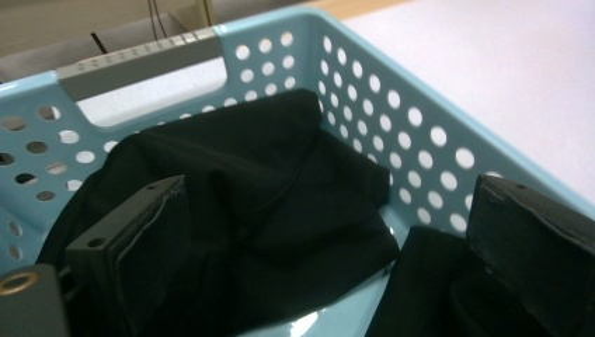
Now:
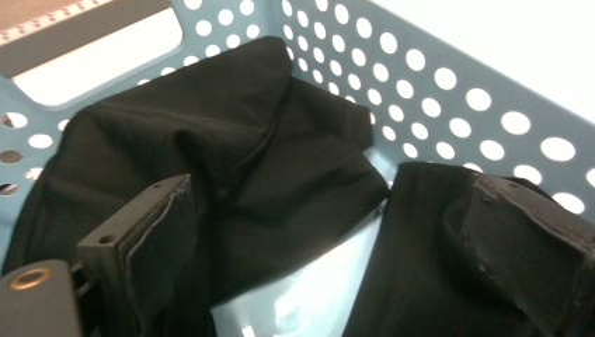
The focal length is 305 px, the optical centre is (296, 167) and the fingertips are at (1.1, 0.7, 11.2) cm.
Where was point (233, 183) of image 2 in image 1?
[254, 224]
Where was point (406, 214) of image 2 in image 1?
[413, 277]
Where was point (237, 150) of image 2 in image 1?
[261, 193]
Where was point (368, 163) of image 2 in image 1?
[382, 222]
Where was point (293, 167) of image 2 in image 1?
[311, 216]
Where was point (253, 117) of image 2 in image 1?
[279, 162]
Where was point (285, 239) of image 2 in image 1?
[296, 285]
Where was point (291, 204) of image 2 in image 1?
[304, 251]
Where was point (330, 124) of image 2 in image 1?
[350, 179]
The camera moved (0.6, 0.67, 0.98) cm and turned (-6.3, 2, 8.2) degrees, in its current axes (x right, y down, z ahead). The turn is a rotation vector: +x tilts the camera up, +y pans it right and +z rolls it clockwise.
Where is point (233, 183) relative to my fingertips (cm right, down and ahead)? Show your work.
In image 1: (254, 224)
Lens distortion: small
With the camera's turn undone = (254, 224) rotated by (6.3, -2, -8.2) degrees = (250, 196)
Parallax in x = 250 − 233 = 17 px
Pixels from centre = 250 − 296 = -46 px
Depth = (focal length × move right − pixels from centre × move ahead) / parallax = (305 × 0.6 − (-46) × 0.98) / 17 = (183 − (-45.08)) / 17 = 228.08 / 17 = 13.4 cm
Right of the camera = (x − centre x) × depth / focal length = (233 − 296) × 13.4 / 305 = -2.8 cm
Down from the camera = (y − centre y) × depth / focal length = (183 − 167) × 13.4 / 305 = 0.7 cm
From the fingertips = (right, down, depth) − fingertips = (-2.8, 0.7, 13.4) − (1.1, 0.7, 11.2) = (-3.9, 0.0, 2.2) cm
Between the fingers? no
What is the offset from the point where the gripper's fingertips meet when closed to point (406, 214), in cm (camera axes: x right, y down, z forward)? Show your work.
In image 1: (413, 277)
Lens distortion: small
With the camera's turn undone = (413, 277) rotated by (6.3, -2, -8.2) degrees = (409, 223)
Parallax in y = 223 − 214 = 9 px, too small to triangulate
Depth by eye ≈ 14.6 cm
Right of the camera = (x − centre x) × depth / focal length = (406 − 296) × 14.6 / 305 = 5.3 cm
Down from the camera = (y − centre y) × depth / focal length = (214 − 167) × 14.6 / 305 = 2.2 cm
From the fingertips = (right, down, depth) − fingertips = (5.3, 2.2, 14.6) − (1.1, 0.7, 11.2) = (4.2, 1.5, 3.4) cm
Between the fingers? no
